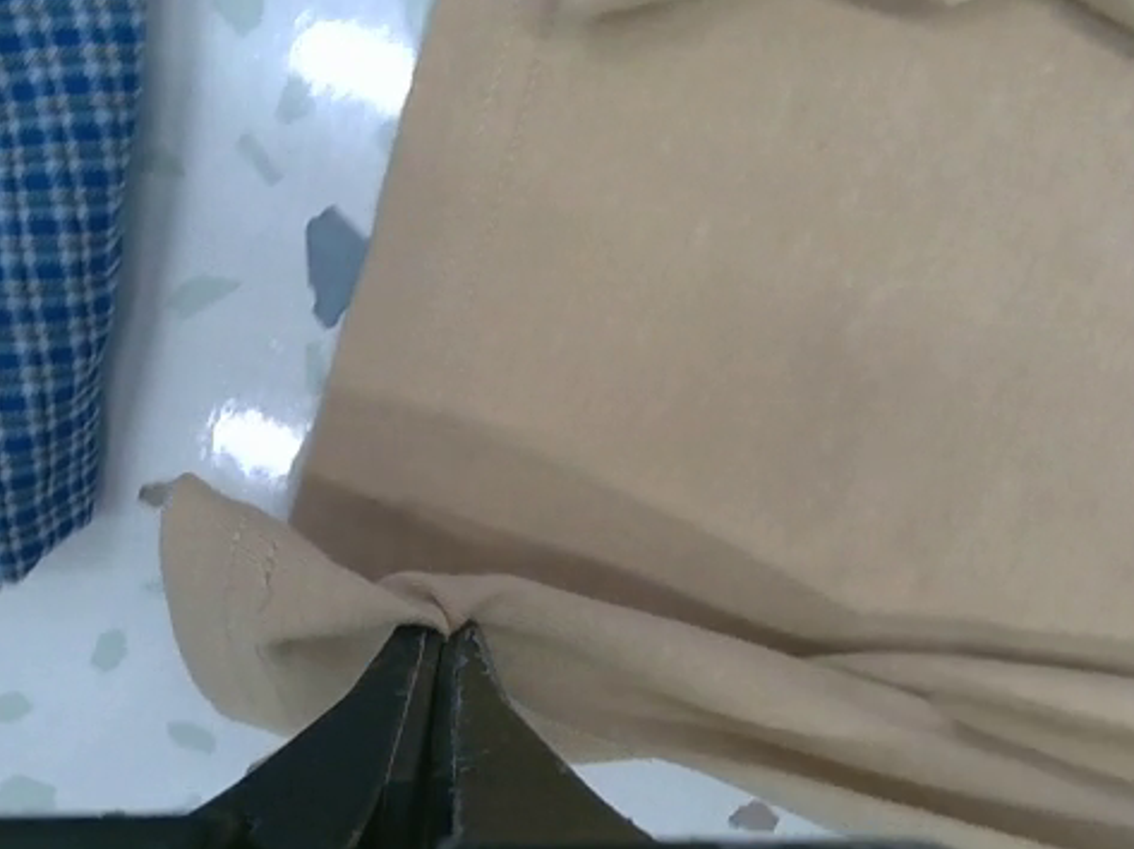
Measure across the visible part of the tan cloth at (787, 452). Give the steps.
Real size ≈ 14.4 cm
Edges: (702, 764), (910, 5)
Apparent size = √((910 − 702)² + (764 − 5)²) = 787 px
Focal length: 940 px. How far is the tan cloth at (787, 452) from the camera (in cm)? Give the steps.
Distance = focal length × real size ÷ apparent size = 940 × 14.4 ÷ 787 = 17.2 cm
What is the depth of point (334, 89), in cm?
17.1
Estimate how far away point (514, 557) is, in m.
0.189
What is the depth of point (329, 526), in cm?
19.1
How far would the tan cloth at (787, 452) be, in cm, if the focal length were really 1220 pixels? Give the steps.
Distance = focal length × real size ÷ apparent size = 1220 × 14.4 ÷ 787 = 22.3 cm
